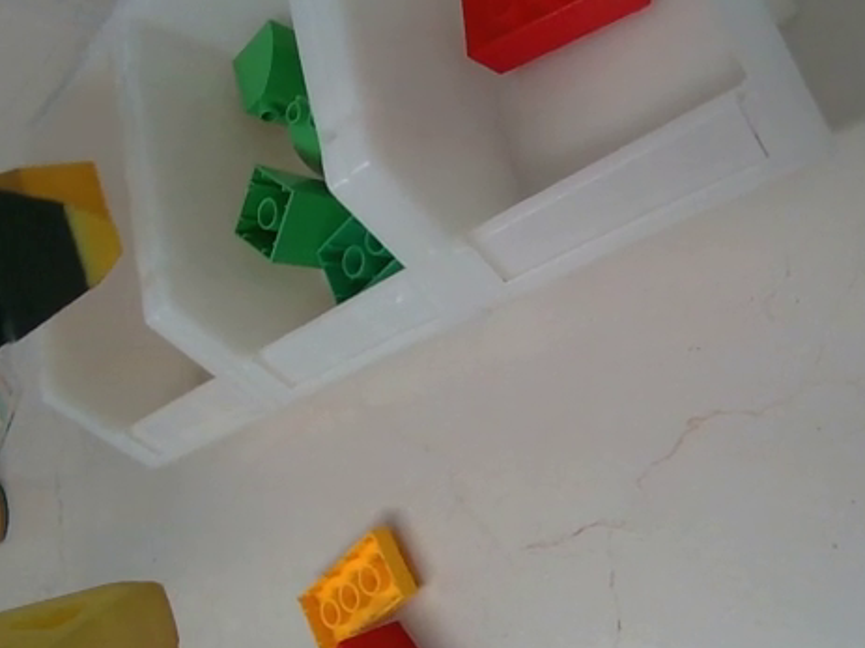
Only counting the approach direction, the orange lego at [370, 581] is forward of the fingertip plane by seventeen centimetres.
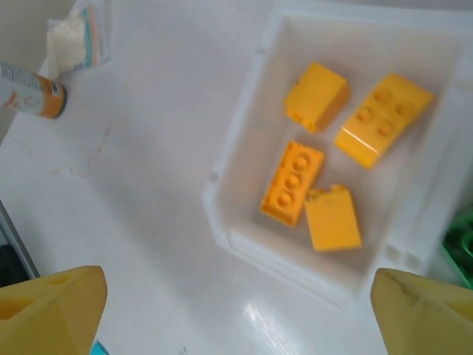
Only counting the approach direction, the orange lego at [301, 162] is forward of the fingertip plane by fifteen centimetres.
